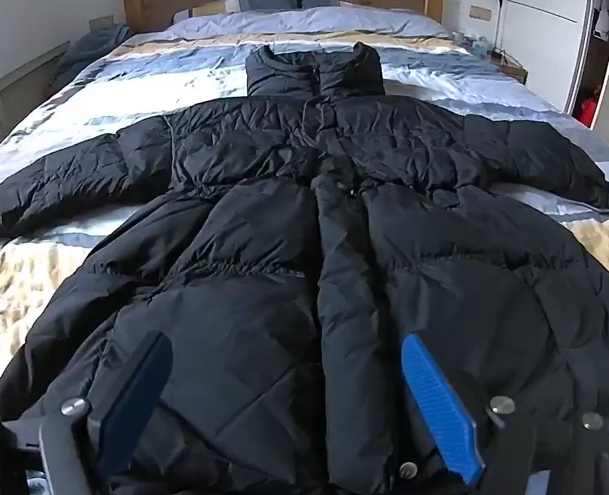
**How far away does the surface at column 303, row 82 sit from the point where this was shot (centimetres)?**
Around 64cm.

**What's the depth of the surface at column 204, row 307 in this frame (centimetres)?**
Around 25cm.

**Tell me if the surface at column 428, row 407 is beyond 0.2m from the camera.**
No.

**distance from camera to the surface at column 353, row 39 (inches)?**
Around 51in.

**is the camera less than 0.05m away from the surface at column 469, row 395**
No.

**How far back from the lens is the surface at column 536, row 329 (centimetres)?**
Around 24cm.

